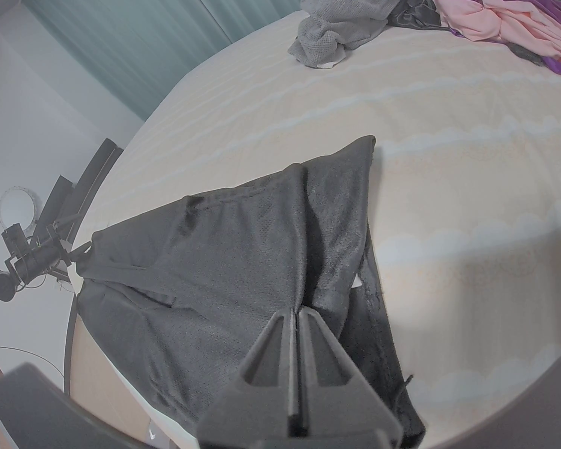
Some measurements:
Input: Please report the distance between the lens and pixel (x=164, y=130).
Output: 48.0 cm or so.
Input: Which one is more in the foreground, pixel (x=464, y=275) or pixel (x=202, y=157)?
Output: The closer one is pixel (x=464, y=275).
Input: In this image, is pixel (x=188, y=160) over 20 cm away from the camera? Write 1 for yes and 0 for no.
Output: 1
Input: Work out how far pixel (x=370, y=245) is from the camera's viewpoint.
Output: About 10.6 cm.
Input: What's the z-distance of pixel (x=151, y=88) from the camera?
Output: That's 151.5 cm.
Input: How far apart are pixel (x=164, y=130) and pixel (x=202, y=157) in real space, point to point?
Output: They're about 36.1 cm apart.
Input: Straight-line distance, pixel (x=151, y=88) to pixel (x=208, y=171)?
Output: It's about 221.5 cm.
Input: Pixel (x=370, y=245) from pixel (x=464, y=275), distance?
Output: Around 5.6 cm, point to point.
